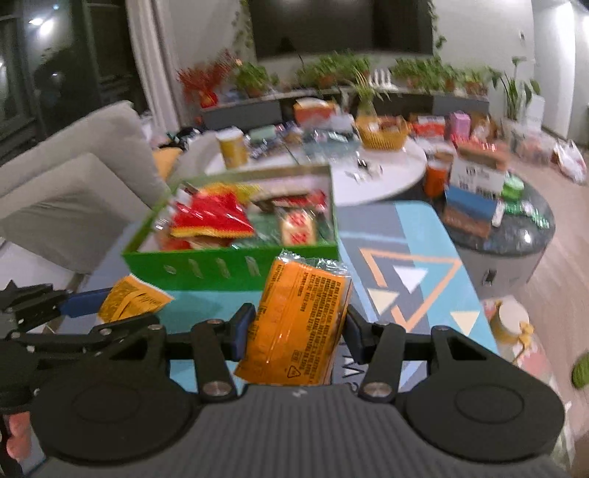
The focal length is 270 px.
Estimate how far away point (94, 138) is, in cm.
42.5
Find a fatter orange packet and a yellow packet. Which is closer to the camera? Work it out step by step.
Fatter orange packet: pixel (295, 331), depth ≈ 11.3 cm
Yellow packet: pixel (131, 298), depth ≈ 17.3 cm
Comparison: 11.3 < 17.3
Answer: fatter orange packet
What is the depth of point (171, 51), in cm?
175.5
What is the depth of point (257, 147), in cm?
92.9
